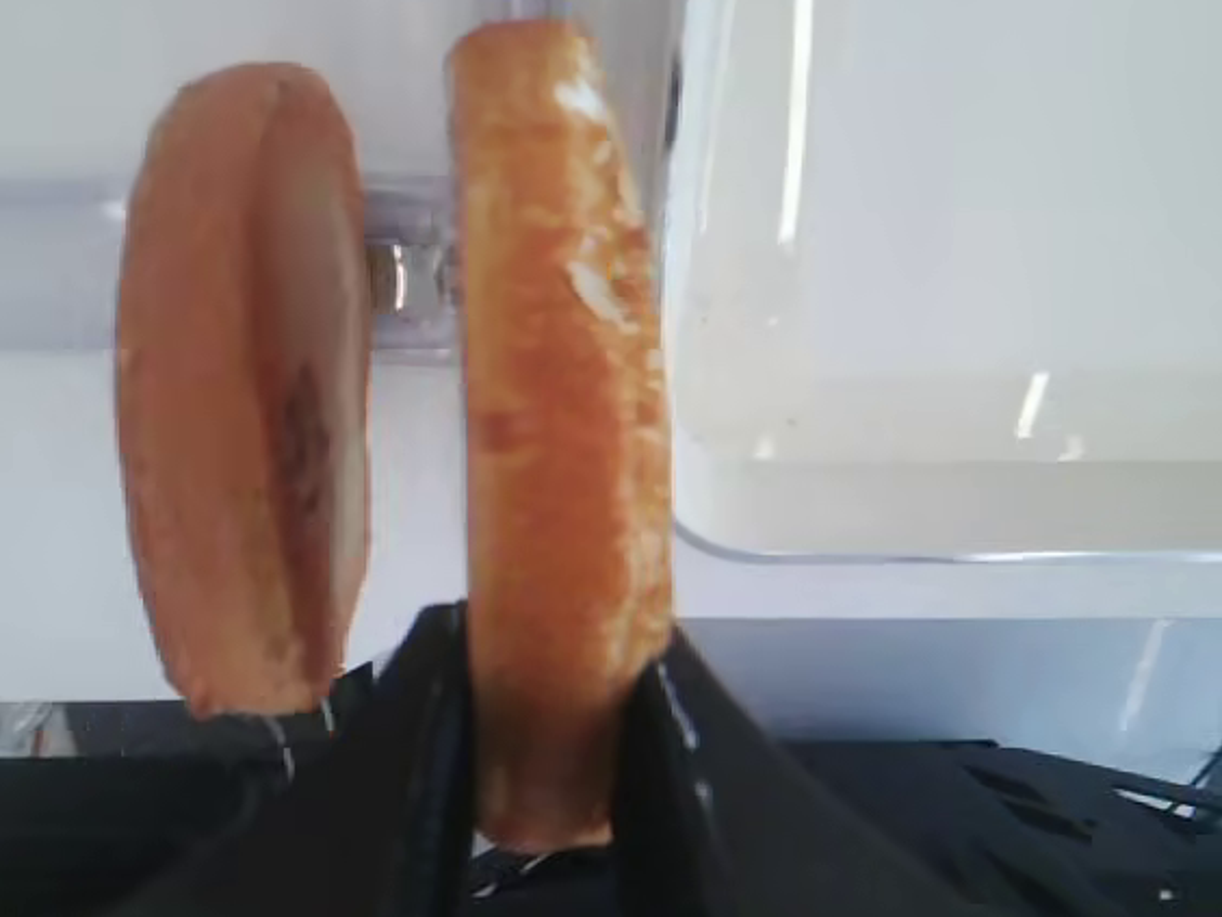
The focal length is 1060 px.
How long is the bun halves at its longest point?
79 mm.

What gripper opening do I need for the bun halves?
That'd be about 17 mm.

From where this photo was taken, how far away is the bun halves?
About 87 mm.

